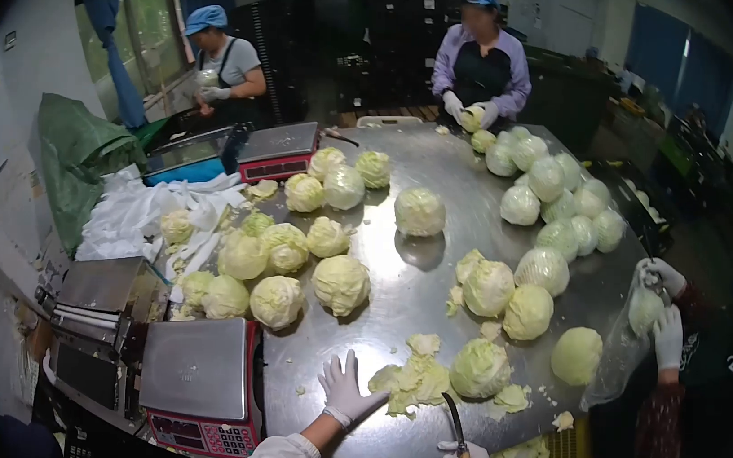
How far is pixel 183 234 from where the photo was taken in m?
0.83

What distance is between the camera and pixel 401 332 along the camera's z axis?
2.012 ft

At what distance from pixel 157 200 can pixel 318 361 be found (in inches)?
33.45

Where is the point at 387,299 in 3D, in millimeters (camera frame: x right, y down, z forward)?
(51, 176, 676)

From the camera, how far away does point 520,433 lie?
0.43 meters

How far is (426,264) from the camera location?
2.420 feet

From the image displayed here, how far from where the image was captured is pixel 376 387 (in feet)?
1.71

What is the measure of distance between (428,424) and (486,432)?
0.14 m

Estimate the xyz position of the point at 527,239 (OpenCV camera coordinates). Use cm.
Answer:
(54.3, 3.6, 82.3)

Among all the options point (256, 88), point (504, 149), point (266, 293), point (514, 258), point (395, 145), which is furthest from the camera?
point (256, 88)

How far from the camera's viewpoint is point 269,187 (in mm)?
998

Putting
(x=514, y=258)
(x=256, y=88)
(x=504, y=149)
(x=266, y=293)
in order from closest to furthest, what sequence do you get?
(x=266, y=293) < (x=514, y=258) < (x=504, y=149) < (x=256, y=88)

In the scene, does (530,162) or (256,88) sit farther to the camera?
(256,88)

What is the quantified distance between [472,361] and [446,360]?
0.11 meters

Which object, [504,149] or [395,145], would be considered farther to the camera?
[395,145]

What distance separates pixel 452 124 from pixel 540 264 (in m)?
0.98

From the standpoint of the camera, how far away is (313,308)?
0.67 m

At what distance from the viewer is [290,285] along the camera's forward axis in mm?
609

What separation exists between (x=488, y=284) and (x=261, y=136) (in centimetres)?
105.2

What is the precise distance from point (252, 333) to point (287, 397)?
0.564 feet

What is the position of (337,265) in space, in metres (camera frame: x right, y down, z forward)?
(-0.066, 0.082, 0.615)

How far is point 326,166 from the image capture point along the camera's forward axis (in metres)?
0.93
